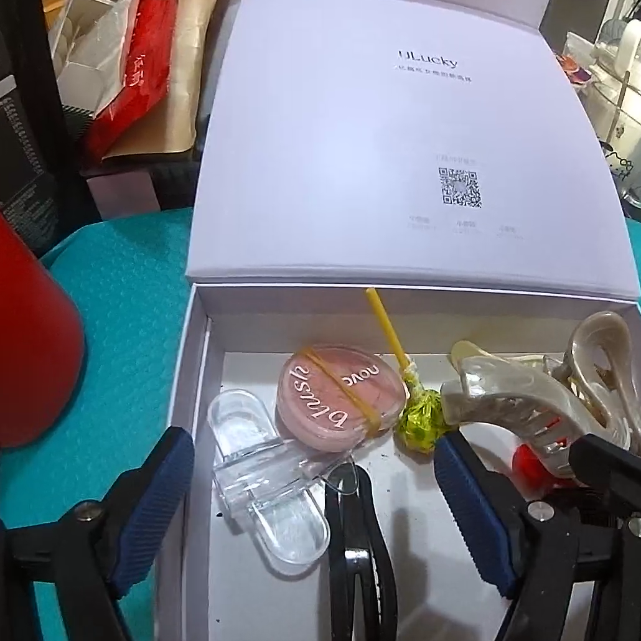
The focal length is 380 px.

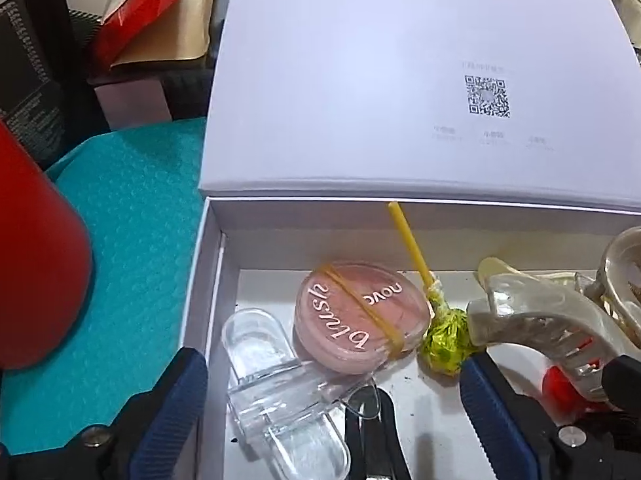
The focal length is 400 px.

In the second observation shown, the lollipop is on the right.
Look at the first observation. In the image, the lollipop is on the right.
